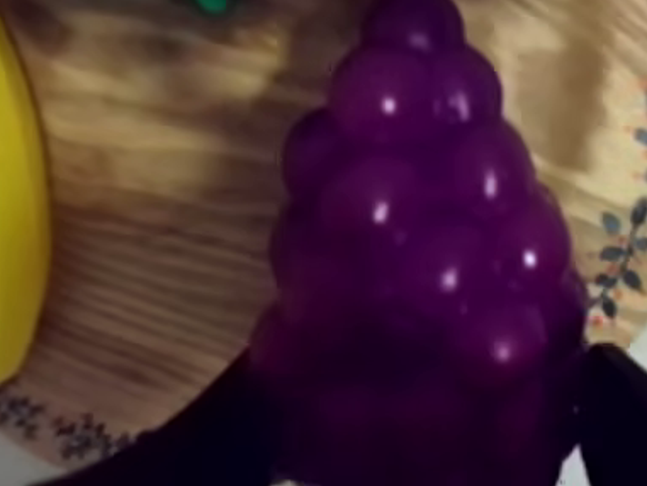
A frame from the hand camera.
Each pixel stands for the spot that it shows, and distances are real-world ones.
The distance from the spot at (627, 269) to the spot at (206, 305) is 13.5 centimetres.
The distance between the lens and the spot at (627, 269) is 19.1 centimetres.
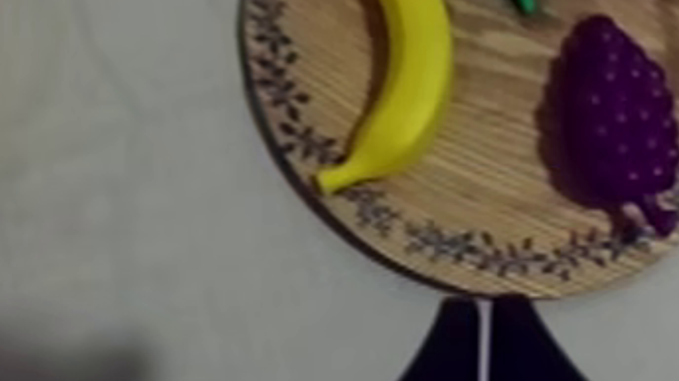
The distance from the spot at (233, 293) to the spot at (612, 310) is 21.6 centimetres.
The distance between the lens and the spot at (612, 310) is 42.3 centimetres.
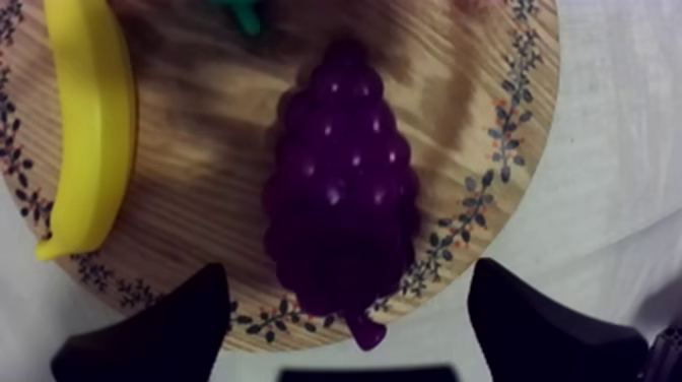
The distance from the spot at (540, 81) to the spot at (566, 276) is 13.9 centimetres.
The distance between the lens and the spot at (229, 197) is 19.5 centimetres.
